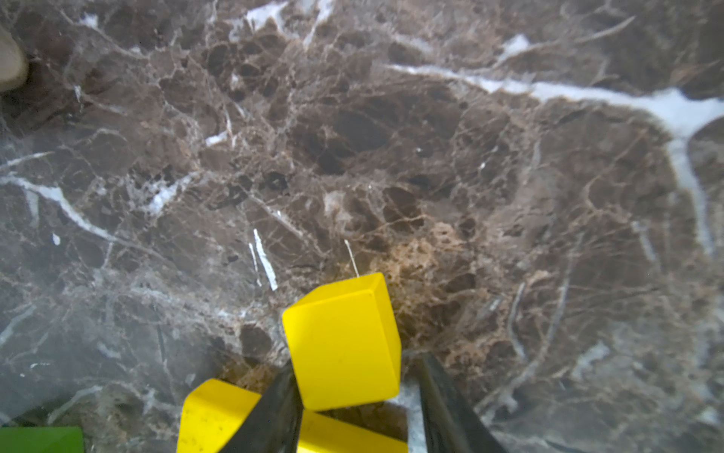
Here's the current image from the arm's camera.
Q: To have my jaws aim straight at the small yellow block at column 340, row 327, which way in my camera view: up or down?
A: up
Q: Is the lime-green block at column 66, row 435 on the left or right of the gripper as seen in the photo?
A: left
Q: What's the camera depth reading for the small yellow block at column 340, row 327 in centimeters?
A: 7.5
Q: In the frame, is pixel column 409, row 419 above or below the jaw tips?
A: below
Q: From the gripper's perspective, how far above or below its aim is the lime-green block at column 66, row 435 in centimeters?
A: 5.4 down
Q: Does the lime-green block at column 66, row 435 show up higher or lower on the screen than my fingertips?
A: lower
